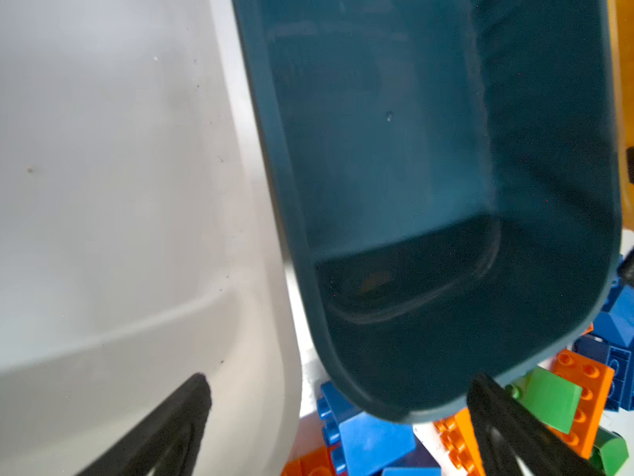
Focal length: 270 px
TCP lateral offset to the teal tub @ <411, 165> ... 4.8cm to the right.
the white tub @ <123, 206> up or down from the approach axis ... Up.
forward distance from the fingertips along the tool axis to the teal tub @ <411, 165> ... 10.2cm.
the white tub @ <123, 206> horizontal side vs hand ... Left.
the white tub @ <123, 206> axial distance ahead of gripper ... 4.9cm.
